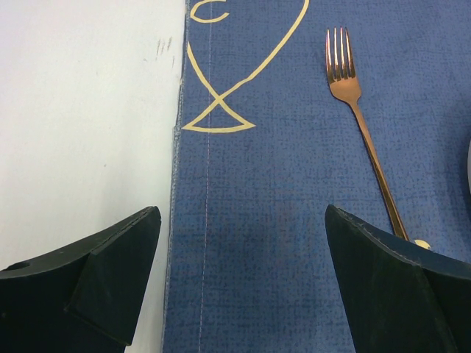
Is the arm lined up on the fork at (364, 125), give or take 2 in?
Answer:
nope
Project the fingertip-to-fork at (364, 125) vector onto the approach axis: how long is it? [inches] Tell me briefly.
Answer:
3.2 in along the approach axis.
